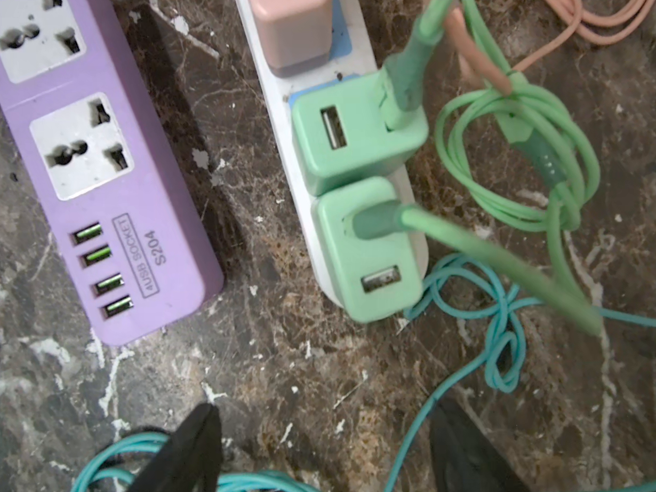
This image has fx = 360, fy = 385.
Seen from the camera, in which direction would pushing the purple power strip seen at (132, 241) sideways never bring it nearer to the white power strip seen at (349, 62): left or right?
left

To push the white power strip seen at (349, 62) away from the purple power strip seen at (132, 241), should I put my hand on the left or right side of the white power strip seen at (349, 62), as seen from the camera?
left

